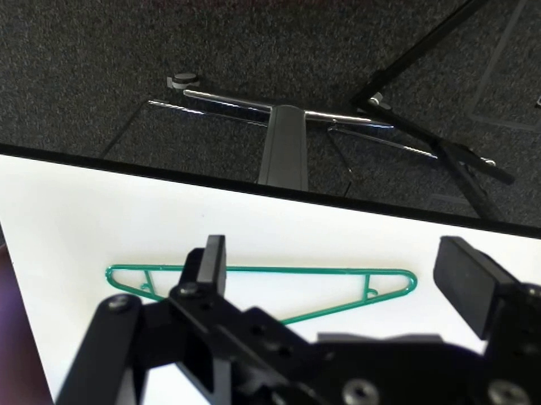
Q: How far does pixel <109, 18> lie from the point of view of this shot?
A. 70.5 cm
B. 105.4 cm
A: B
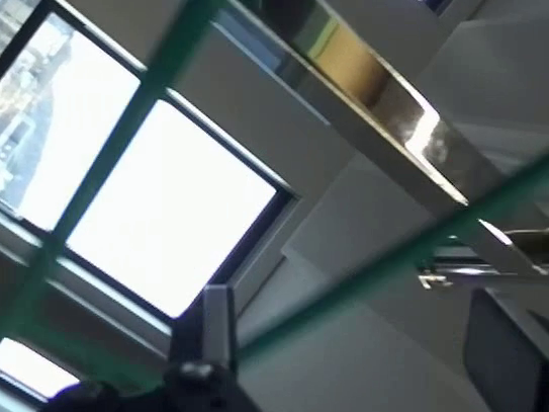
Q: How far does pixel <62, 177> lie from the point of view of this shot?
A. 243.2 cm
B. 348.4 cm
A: B
